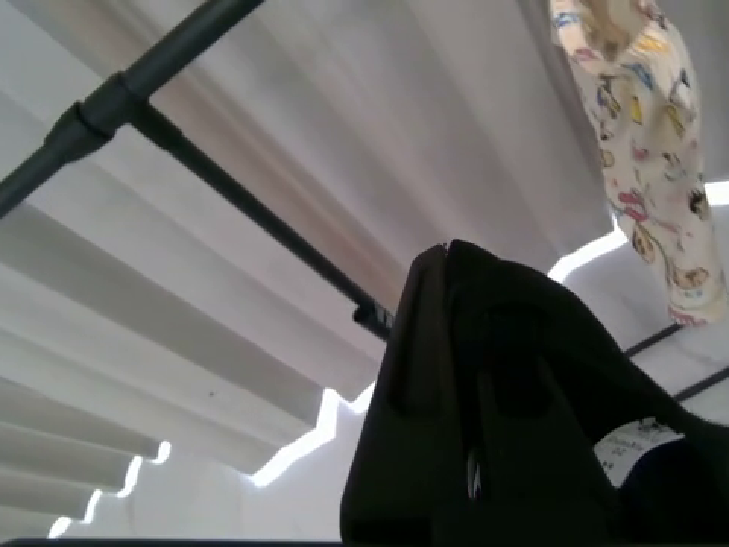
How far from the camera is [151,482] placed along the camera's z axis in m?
1.78

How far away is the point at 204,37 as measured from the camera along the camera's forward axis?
1.210 feet

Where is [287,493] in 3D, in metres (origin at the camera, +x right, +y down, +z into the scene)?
(-0.221, 0.642, 1.462)

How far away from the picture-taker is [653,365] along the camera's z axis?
3.523 ft

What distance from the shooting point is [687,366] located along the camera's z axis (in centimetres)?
103.8

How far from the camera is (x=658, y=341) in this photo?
3.584 ft

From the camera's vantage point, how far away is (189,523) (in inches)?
63.44

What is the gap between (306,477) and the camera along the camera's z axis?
1451 mm

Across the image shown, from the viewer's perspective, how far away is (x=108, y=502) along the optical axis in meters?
1.85

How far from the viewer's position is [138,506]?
69.18 inches
